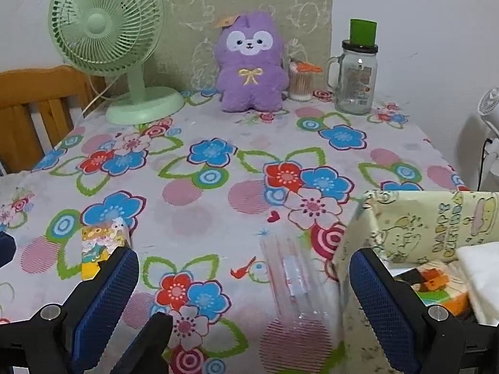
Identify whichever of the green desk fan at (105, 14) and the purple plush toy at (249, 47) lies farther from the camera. The purple plush toy
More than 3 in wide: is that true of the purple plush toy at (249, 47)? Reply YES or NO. YES
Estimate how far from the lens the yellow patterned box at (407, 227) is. About 20.9 cm
